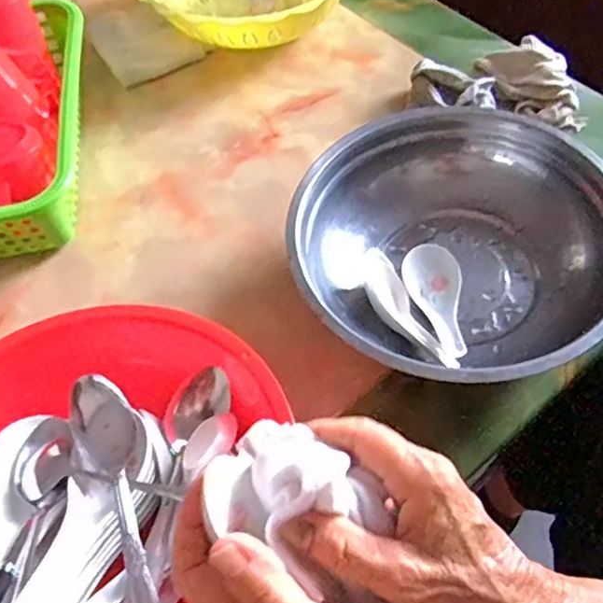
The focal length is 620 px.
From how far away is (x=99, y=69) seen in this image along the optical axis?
2.325 ft

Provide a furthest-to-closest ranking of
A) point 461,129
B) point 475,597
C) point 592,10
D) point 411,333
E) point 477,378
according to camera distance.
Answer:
point 592,10 > point 461,129 > point 411,333 > point 477,378 > point 475,597

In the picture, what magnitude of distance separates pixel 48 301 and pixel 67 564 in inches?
9.61

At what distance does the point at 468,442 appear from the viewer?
0.460 metres

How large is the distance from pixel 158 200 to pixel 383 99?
0.252 metres

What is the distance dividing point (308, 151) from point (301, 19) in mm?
146

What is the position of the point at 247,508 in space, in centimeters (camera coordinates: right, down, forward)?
(-2.3, 9.5, 28.2)

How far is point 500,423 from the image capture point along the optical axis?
17.99 inches

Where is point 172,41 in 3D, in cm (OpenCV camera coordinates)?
(-13.8, -28.6, 72.2)

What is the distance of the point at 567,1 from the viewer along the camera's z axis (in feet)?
3.663

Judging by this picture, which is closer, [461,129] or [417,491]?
[417,491]

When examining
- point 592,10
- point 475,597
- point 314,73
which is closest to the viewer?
point 475,597

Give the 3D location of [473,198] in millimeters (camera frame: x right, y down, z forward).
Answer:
(155, -91, 540)

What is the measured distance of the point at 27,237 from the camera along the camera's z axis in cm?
54.9

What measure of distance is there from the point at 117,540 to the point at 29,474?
3.08 inches

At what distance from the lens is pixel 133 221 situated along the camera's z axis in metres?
0.594

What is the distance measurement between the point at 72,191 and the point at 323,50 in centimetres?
31.0

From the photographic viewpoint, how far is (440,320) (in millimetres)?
476

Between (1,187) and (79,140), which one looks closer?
(1,187)

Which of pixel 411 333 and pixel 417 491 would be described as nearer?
pixel 417 491

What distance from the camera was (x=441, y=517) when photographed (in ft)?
0.817

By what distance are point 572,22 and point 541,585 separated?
1214 mm

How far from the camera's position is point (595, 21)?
1129 mm
